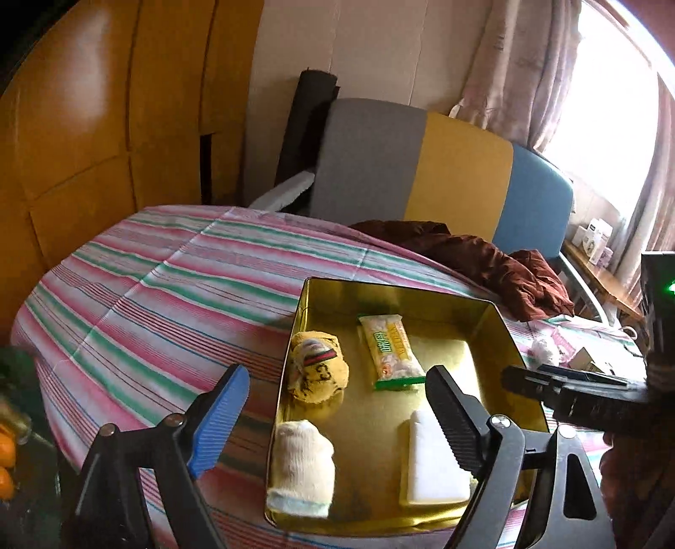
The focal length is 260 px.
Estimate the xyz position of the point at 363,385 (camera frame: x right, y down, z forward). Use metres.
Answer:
(0.030, 0.099, 0.271)

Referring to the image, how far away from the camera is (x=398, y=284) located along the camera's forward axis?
42.8 centimetres

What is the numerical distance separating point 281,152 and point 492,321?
1.079 metres

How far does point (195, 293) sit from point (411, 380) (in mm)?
316

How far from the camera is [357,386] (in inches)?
10.65

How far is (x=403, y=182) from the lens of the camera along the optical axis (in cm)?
88.7

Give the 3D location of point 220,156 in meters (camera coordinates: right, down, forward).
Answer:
(-0.545, -0.654, 1.006)

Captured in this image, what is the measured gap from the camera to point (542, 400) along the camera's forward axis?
0.377ft

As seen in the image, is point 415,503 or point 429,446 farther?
point 429,446

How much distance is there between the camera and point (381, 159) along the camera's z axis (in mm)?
872

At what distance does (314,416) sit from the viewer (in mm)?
236

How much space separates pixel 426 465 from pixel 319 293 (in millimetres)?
237

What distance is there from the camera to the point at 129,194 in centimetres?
59.7

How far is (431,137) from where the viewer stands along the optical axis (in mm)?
796

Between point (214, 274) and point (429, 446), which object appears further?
point (214, 274)

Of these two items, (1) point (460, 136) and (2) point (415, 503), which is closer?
(2) point (415, 503)

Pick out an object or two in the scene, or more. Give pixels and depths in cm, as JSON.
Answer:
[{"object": "brown garment", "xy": [484, 257], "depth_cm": 45.7}, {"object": "white rectangular block", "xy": [434, 464], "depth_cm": 18.0}, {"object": "shallow gold tin", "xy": [498, 333], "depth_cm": 30.8}, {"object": "chair", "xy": [422, 168], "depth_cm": 84.9}, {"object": "white sock roll", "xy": [302, 464], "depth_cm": 15.1}, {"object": "yellow rolled sock", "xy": [319, 372], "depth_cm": 22.3}]

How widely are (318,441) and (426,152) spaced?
3.214ft
